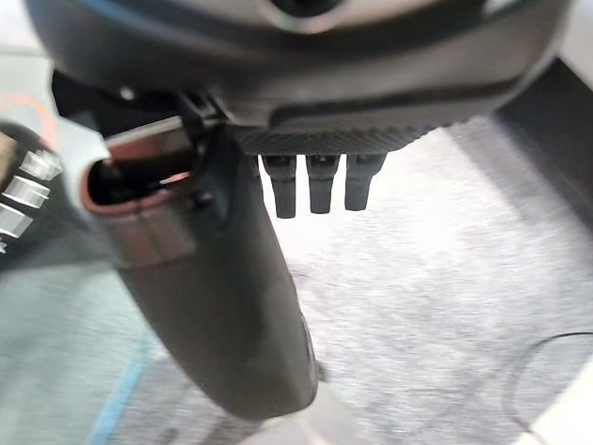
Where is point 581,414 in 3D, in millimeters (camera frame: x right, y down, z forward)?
(543, 366, 509)

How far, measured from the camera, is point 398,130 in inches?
2.68

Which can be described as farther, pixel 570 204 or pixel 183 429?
pixel 570 204

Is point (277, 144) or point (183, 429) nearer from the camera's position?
point (277, 144)

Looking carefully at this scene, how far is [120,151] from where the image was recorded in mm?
58

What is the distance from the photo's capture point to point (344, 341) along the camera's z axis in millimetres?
542

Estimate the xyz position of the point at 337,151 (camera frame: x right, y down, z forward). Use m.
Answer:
(0.011, -0.020, 0.079)

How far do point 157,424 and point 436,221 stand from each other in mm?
678

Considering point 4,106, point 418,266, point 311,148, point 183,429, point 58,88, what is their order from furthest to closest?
point 418,266 → point 183,429 → point 4,106 → point 311,148 → point 58,88

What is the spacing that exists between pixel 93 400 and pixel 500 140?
1029 mm

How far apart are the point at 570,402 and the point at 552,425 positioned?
0.058 meters

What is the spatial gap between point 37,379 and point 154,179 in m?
0.701

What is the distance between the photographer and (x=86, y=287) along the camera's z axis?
56.2 centimetres

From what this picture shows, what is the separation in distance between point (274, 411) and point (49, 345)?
65.4cm

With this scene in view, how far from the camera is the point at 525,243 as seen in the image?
0.609 m

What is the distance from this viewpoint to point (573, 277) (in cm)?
58.7

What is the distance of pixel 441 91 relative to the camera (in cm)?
5.1

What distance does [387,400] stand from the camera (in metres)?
0.512

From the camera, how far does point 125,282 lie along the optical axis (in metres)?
0.062

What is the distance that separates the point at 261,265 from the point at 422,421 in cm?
60.7

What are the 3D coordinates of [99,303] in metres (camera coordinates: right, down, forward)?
(-0.390, 0.161, 0.553)

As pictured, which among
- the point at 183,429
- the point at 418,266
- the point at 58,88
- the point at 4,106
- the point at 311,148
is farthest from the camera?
the point at 418,266

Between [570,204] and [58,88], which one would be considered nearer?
[58,88]
